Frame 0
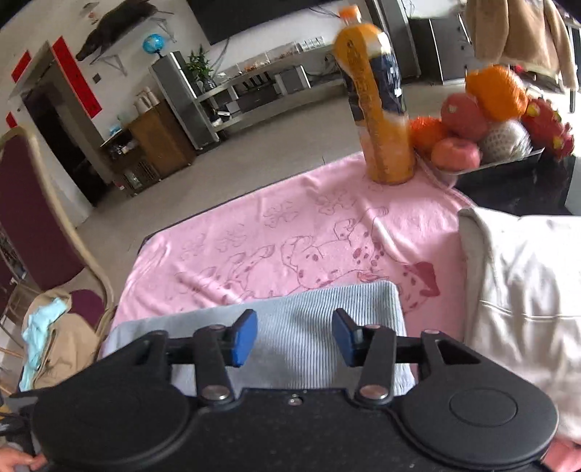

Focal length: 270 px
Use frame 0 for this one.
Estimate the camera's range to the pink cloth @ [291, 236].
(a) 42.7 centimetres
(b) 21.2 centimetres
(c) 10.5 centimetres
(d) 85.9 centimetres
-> (a) 42.7 centimetres
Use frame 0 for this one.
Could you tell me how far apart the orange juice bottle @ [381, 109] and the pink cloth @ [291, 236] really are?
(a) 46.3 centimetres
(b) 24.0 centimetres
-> (b) 24.0 centimetres
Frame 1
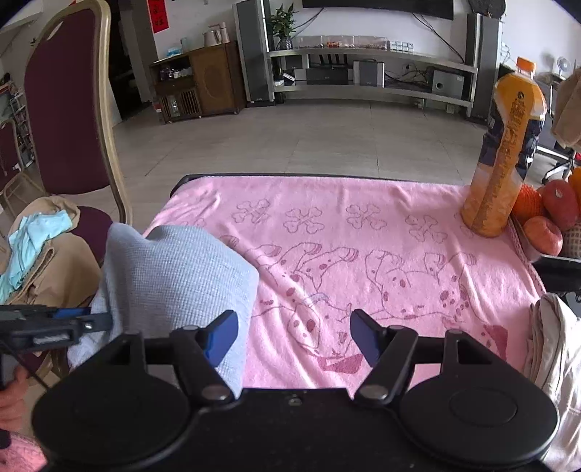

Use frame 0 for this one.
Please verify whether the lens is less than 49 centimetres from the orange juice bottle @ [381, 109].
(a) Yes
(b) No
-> (a) Yes
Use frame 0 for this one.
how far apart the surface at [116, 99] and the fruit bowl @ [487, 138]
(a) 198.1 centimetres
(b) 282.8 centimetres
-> (b) 282.8 centimetres
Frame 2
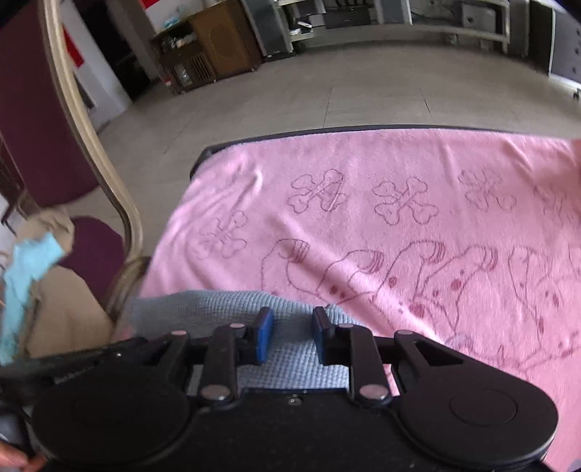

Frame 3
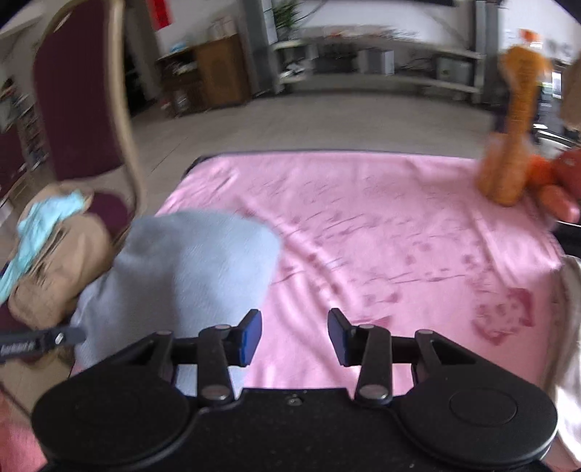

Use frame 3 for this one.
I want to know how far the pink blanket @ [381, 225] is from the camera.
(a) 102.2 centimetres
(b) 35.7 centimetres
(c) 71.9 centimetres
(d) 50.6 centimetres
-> (b) 35.7 centimetres
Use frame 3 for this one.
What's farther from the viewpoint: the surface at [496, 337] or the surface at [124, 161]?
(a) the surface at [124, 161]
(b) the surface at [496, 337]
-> (a) the surface at [124, 161]
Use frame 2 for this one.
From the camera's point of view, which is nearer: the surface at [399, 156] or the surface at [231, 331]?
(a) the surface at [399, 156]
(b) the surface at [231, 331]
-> (b) the surface at [231, 331]
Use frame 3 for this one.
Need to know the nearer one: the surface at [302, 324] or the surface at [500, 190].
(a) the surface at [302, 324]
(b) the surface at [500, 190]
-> (a) the surface at [302, 324]
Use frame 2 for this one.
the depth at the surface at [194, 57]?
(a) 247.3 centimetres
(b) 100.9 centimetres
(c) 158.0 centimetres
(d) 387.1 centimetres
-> (c) 158.0 centimetres
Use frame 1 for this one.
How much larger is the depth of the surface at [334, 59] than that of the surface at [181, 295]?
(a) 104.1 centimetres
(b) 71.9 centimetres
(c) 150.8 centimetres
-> (c) 150.8 centimetres
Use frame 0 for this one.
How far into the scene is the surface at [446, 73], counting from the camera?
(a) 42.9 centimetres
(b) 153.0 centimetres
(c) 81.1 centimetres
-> (b) 153.0 centimetres
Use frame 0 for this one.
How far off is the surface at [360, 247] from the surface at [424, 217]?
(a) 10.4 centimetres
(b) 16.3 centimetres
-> (a) 10.4 centimetres
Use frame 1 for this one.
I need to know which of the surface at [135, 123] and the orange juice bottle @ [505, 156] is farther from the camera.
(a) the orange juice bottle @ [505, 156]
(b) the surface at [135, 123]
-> (b) the surface at [135, 123]
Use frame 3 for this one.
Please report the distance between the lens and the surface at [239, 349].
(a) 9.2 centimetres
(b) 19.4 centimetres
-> (a) 9.2 centimetres
